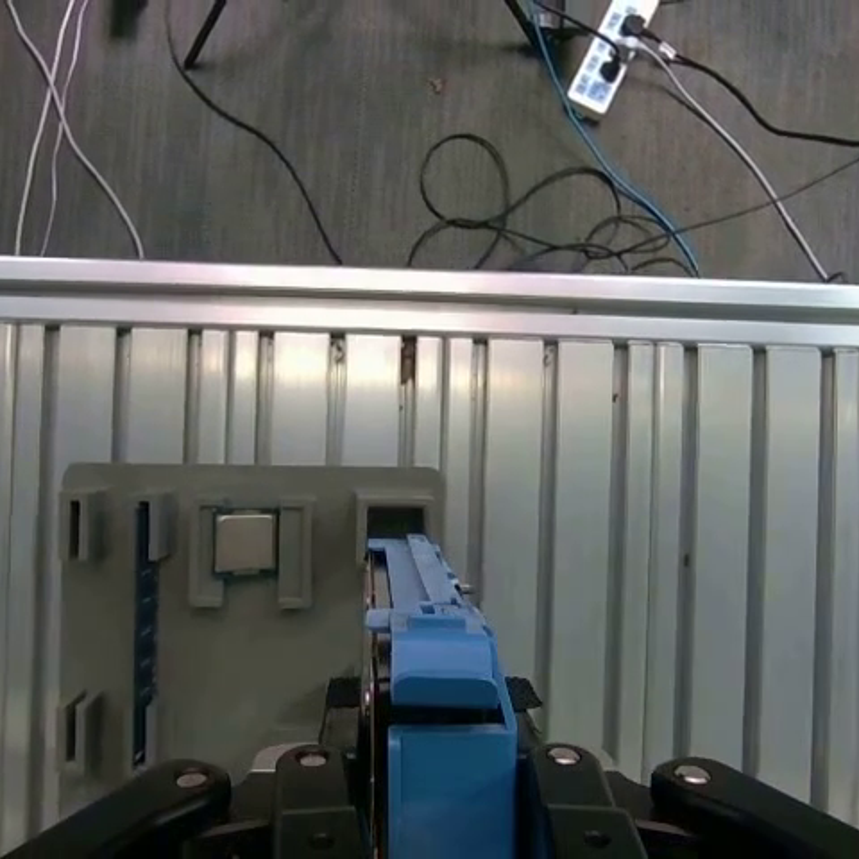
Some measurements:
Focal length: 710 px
Determine the physical width of the small square chip near (244, 539).
=> 3.1 centimetres
What's the camera's distance to the small square chip near (244, 539)?
=> 37.6 centimetres
